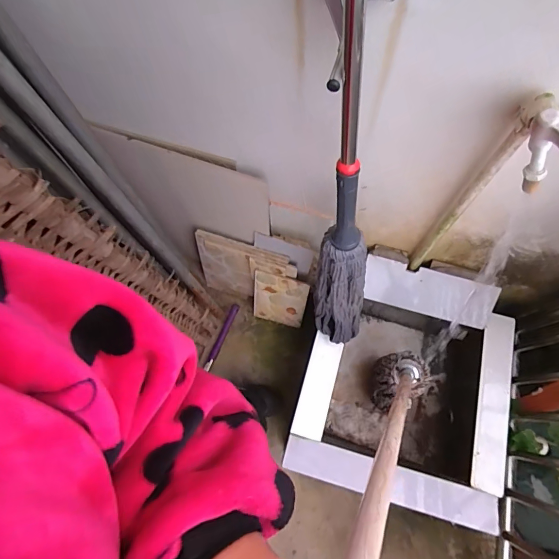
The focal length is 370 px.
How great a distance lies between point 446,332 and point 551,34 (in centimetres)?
65.4

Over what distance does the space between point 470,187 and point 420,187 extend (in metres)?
0.09

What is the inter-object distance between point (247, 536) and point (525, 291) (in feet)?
2.95

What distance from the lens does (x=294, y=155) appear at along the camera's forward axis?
0.75 meters

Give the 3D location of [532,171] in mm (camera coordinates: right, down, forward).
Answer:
(297, -127, 408)

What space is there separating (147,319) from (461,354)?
3.386ft

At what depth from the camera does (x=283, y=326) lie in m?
1.15

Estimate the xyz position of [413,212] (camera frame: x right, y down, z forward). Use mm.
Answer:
(275, -137, 738)

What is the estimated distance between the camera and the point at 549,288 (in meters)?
0.83

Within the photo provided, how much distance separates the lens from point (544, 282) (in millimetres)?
826

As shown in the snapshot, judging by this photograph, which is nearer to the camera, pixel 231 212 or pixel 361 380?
pixel 231 212

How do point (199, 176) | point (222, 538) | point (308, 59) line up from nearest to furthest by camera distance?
1. point (222, 538)
2. point (308, 59)
3. point (199, 176)

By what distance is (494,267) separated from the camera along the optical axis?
0.60 metres

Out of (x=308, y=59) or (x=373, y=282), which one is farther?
(x=373, y=282)

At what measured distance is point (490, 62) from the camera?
1.369 ft

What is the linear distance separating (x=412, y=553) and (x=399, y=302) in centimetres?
63.6

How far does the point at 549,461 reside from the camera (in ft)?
2.71

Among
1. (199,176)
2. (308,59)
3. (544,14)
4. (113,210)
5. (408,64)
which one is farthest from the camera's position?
(199,176)

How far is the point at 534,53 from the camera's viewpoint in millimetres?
387

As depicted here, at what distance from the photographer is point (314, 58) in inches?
21.24

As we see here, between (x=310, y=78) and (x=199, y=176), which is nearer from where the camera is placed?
(x=310, y=78)

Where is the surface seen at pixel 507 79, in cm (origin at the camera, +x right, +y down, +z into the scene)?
(28.4, -25.0, 42.4)

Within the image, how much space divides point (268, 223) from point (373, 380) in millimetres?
552
